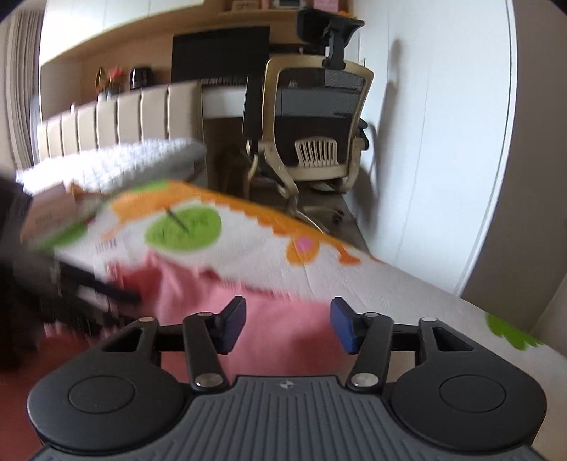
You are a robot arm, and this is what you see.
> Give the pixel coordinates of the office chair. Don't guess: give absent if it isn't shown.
(312, 117)
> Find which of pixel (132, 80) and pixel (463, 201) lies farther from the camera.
pixel (132, 80)
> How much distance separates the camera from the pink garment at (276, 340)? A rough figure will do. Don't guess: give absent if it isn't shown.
approximately 22 cm
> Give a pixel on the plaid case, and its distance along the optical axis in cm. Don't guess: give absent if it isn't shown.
absent
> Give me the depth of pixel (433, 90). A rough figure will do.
approximately 60 cm
